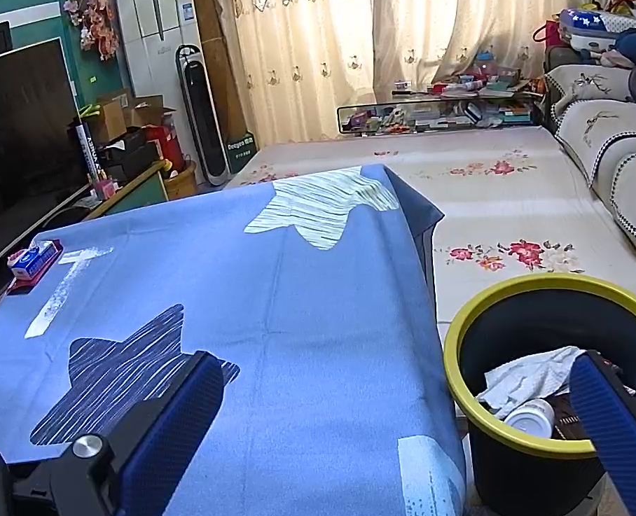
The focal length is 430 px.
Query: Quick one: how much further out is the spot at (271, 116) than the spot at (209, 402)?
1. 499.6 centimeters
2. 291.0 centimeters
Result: 2.
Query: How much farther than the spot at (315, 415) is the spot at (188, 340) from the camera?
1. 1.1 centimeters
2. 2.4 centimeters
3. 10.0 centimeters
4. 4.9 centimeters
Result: 3.
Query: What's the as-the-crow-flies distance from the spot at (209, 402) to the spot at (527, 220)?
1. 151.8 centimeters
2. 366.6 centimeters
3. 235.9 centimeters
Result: 1.
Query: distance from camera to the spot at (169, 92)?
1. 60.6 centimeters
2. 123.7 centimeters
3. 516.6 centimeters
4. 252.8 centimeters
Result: 4.
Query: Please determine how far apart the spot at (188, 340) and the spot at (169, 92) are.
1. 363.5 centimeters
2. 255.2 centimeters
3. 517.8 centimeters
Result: 2.
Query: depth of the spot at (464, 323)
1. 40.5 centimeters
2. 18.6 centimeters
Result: 1.
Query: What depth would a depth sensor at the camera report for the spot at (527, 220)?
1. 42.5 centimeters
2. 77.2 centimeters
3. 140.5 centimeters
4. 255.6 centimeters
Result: 3.
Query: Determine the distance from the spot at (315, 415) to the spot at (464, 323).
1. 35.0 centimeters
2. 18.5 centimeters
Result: 2.
